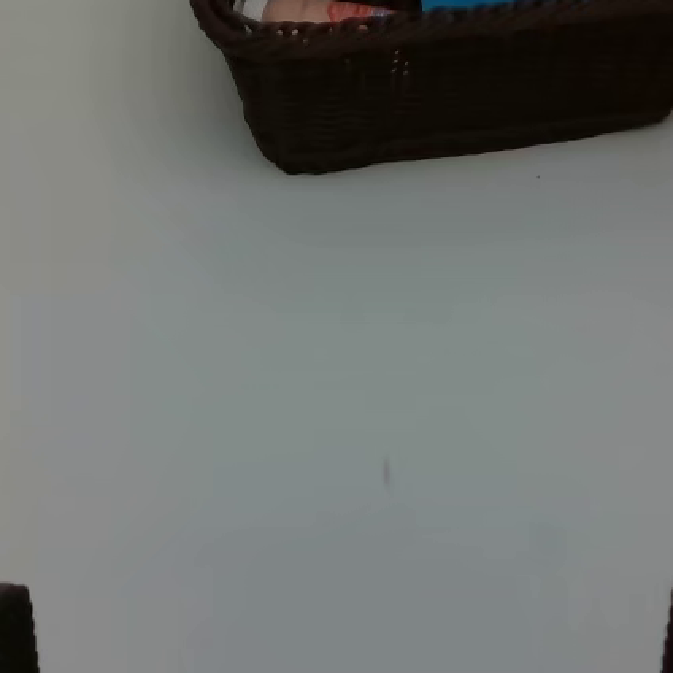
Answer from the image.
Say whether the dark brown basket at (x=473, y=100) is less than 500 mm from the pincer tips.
yes
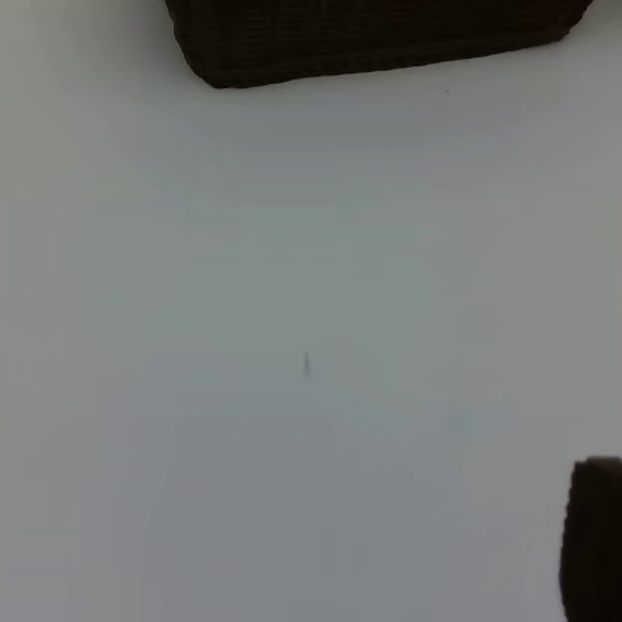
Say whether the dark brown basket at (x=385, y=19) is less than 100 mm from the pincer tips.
no
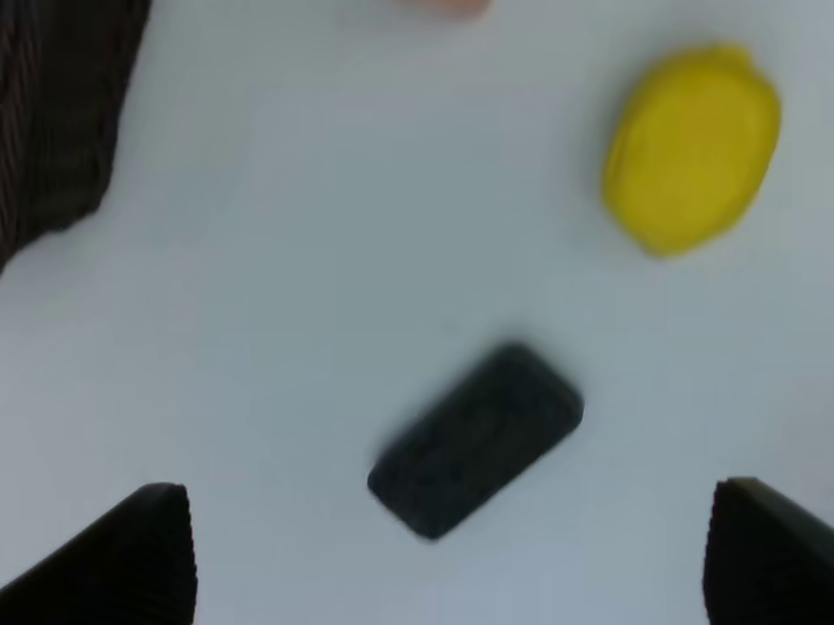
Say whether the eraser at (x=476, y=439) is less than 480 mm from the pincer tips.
yes
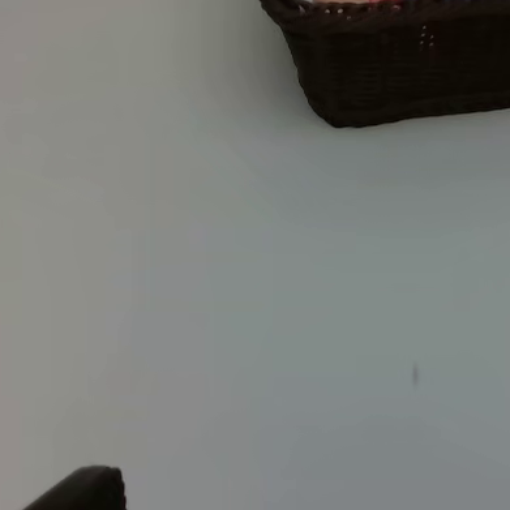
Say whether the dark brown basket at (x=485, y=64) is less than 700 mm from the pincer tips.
yes
